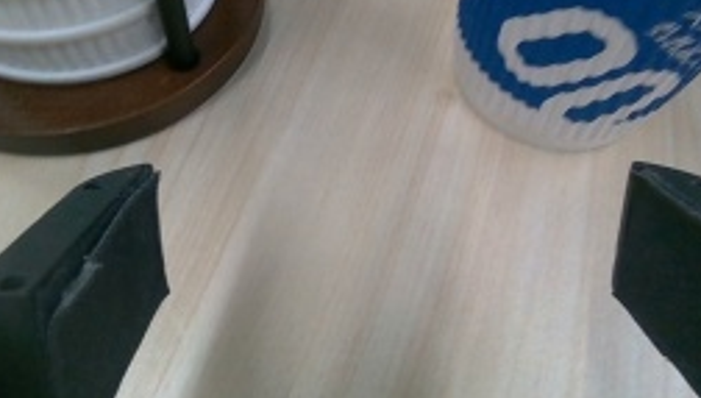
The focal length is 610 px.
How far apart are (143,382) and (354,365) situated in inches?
1.75

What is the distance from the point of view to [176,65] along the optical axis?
0.487ft

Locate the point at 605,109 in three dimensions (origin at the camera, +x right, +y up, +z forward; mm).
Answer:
(60, 21, 144)

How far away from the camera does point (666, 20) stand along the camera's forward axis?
113 mm

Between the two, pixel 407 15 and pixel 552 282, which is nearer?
pixel 552 282

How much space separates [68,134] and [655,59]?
0.434 ft

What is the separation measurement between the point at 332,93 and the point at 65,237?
0.105 meters

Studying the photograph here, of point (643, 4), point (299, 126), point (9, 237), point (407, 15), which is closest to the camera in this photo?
point (643, 4)

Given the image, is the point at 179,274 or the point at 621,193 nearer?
the point at 179,274

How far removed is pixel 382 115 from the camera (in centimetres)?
16.4

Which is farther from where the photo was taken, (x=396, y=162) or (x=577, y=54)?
(x=396, y=162)

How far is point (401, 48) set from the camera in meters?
0.177

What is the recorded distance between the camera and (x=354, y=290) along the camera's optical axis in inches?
5.53

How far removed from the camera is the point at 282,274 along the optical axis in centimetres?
14.1

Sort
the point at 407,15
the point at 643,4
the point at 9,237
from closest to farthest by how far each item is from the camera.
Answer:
the point at 643,4 → the point at 9,237 → the point at 407,15

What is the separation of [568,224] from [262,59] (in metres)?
0.093

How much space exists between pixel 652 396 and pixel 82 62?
151 millimetres

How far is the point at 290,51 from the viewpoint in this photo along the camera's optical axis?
0.563 ft

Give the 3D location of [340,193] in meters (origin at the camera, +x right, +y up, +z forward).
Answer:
(-0.003, 0.002, 0.152)

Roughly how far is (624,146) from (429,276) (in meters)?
0.070

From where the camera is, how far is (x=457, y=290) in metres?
0.143

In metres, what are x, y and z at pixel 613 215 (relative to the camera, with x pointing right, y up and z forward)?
(0.067, -0.004, 0.157)

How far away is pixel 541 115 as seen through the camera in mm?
152
